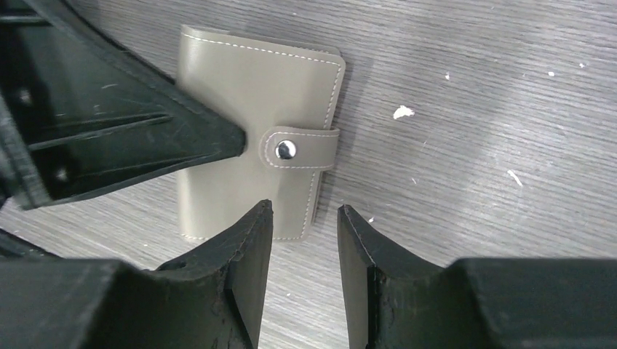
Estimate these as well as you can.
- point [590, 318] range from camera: 3.1 cm
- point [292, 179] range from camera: 16.7 cm
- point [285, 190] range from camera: 16.9 cm
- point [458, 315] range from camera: 3.6 cm
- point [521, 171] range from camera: 15.7 cm
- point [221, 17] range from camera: 18.2 cm
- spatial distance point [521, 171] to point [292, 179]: 11.6 cm
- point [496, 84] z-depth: 15.2 cm
